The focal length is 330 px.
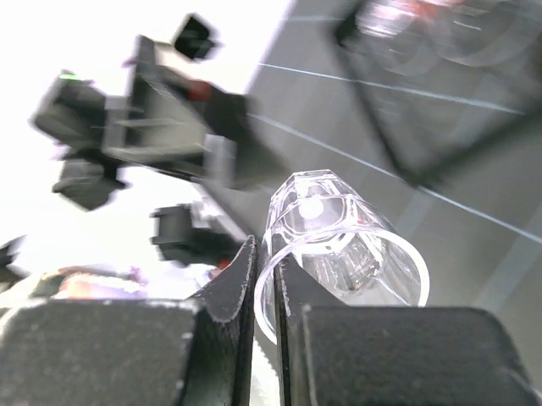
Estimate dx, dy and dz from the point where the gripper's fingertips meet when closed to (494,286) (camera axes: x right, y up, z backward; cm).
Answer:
(20.3, -5.8, -14.7)

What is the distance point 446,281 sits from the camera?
0.327 metres

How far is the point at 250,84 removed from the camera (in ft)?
2.477

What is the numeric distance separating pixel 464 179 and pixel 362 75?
236 millimetres

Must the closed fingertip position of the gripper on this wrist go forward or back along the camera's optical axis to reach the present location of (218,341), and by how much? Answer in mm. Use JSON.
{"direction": "back", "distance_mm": 101}

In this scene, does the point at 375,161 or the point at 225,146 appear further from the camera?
the point at 375,161

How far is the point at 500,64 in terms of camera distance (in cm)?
34.9

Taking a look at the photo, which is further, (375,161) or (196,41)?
(375,161)

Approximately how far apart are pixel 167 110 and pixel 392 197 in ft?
0.920

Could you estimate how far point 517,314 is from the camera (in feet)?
0.911

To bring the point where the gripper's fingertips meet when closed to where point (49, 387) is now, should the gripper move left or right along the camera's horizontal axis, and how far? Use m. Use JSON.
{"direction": "left", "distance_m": 0.017}

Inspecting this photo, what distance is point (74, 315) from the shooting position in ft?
0.108

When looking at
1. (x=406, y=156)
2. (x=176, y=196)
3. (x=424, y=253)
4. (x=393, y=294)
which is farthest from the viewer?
(x=176, y=196)

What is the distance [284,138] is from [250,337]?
517 mm

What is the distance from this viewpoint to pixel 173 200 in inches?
33.57

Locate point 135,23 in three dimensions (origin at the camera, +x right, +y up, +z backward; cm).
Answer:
(-27.4, 35.9, -65.6)

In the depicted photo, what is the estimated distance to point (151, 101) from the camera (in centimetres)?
25.1

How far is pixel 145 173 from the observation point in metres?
0.796

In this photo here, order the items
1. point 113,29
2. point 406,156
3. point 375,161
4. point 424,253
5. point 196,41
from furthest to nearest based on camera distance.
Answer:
point 113,29 > point 375,161 > point 406,156 > point 424,253 > point 196,41

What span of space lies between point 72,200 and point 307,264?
0.339 metres

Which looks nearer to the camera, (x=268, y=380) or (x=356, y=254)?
(x=356, y=254)

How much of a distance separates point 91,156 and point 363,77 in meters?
0.385

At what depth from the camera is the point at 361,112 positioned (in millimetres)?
478

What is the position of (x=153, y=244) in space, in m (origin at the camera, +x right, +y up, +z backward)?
(-0.180, -0.063, -0.501)

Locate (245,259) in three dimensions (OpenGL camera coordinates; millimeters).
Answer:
(-9, -19, -113)

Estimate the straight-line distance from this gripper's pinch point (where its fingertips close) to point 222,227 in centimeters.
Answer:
51.1

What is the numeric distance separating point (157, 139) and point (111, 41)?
54.6 cm
